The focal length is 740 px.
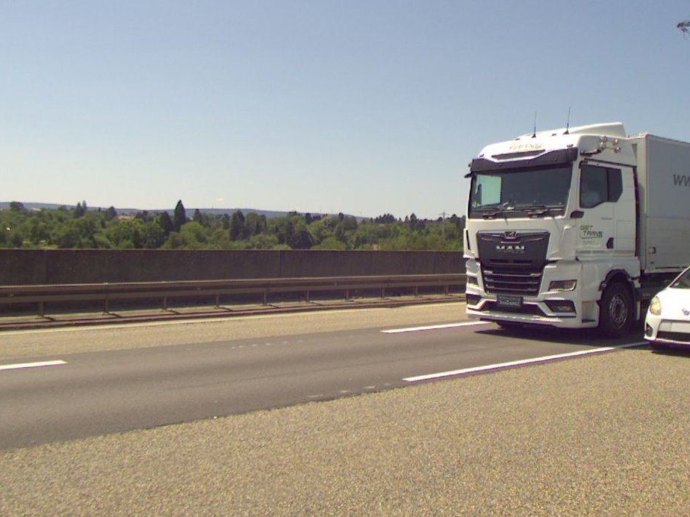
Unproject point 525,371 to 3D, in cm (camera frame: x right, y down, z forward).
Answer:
(225, 136, 925)

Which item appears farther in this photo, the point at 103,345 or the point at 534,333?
the point at 534,333

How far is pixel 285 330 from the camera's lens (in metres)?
13.9

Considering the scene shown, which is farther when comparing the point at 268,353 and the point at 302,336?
the point at 302,336

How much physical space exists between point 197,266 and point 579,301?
9.34 meters

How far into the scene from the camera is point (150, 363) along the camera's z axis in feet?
32.0

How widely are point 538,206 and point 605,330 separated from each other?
2435 millimetres

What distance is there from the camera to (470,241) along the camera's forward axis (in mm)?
13877

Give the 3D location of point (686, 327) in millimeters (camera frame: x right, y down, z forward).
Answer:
(4968, 969, 10791)

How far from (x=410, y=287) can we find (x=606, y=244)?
33.6ft

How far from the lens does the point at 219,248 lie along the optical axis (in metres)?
18.2

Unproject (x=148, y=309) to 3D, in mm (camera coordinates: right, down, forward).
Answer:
(-4318, 1069, 16348)

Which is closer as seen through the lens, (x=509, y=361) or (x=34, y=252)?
(x=509, y=361)

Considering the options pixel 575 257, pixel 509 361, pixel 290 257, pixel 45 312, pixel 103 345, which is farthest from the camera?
pixel 290 257

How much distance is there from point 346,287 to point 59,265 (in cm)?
732

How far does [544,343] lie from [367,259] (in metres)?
9.90

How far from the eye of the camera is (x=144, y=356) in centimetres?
1054

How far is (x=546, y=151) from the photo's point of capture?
12.9 meters

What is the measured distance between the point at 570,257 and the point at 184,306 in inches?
348

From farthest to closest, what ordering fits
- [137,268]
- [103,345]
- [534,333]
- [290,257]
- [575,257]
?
[290,257] > [137,268] > [534,333] > [575,257] > [103,345]

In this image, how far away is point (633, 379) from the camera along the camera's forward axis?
876cm

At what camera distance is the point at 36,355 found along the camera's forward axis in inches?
416

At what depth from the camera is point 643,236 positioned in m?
13.5
